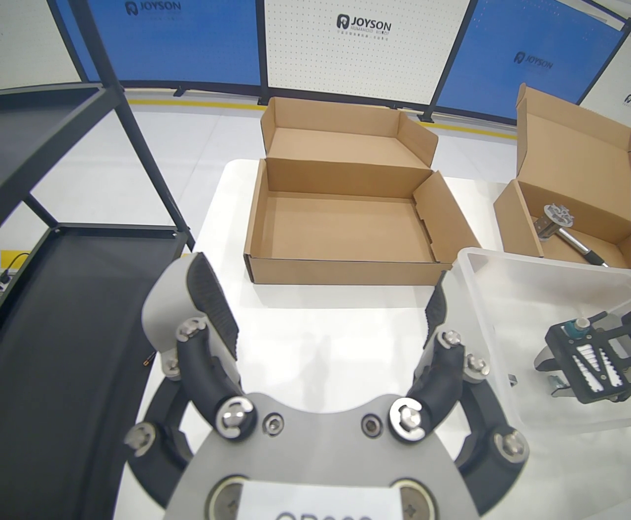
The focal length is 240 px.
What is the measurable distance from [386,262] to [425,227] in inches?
7.52

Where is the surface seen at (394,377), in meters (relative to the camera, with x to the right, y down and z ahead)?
(0.099, 0.140, 0.281)

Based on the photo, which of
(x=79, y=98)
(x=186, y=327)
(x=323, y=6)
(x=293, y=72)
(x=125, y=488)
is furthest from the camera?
(x=293, y=72)

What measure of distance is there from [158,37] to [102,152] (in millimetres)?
898

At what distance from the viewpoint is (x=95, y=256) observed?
1.727 feet

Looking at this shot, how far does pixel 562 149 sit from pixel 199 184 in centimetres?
142.1

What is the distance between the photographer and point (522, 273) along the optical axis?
0.31 m

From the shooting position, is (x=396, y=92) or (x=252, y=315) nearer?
(x=252, y=315)

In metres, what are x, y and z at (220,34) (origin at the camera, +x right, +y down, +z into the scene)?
(-0.626, -1.545, 1.495)

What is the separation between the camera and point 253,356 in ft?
0.92

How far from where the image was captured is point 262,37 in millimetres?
1528

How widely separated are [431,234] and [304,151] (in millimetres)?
282

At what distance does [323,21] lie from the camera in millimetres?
1482

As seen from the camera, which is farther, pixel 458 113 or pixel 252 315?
pixel 458 113

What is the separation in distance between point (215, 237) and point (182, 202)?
0.97 metres

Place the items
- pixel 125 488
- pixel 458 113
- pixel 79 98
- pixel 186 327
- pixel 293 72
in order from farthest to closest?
pixel 458 113 → pixel 293 72 → pixel 79 98 → pixel 125 488 → pixel 186 327

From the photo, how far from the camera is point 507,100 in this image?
185.4 centimetres

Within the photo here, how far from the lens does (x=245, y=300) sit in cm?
32.2

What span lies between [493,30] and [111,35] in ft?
8.71

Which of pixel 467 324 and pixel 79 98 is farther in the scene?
pixel 79 98

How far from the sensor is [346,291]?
0.34 meters

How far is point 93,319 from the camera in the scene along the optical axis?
43.5 centimetres

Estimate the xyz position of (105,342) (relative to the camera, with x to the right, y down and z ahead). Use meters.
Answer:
(-0.379, 0.148, 0.410)
